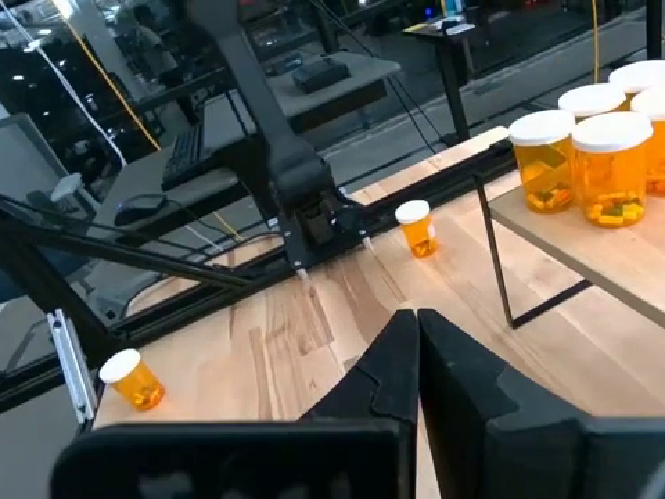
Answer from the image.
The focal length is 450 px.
Between the spot at x=457, y=189 and the spot at x=164, y=119, the one closer to the camera is the spot at x=457, y=189.
Seen from the camera, the spot at x=649, y=370 lies at a depth of 34.5 cm.
The distance from the camera to the spot at x=448, y=69 comes out to 260.0 cm.
